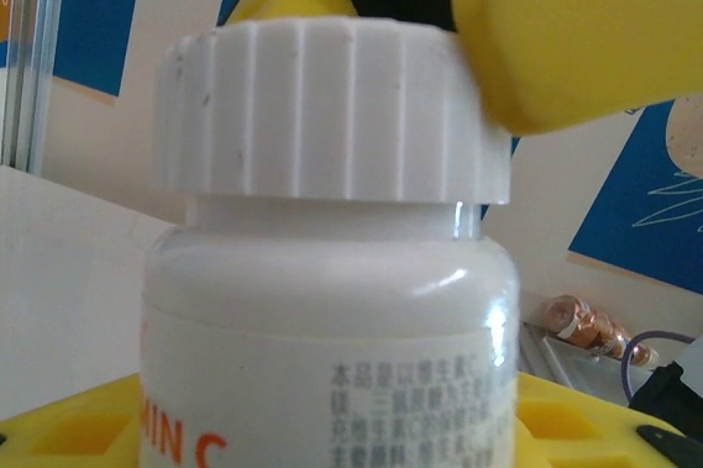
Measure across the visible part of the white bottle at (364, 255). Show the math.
Physical span ~ 4.4 cm
Edges: (150, 255), (507, 255)
Span in the image = 507 - 150 = 357 px
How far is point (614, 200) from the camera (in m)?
0.626
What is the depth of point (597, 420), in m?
0.067
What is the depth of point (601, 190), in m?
0.625
